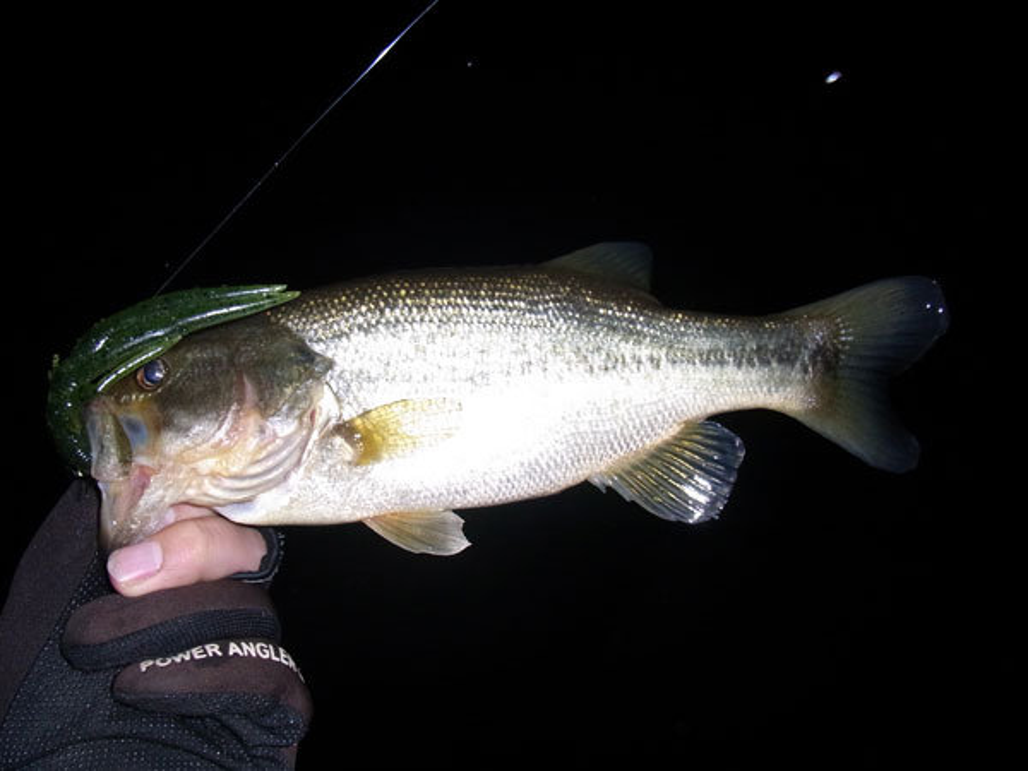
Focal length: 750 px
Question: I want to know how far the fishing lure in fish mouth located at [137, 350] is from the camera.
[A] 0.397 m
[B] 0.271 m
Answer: B

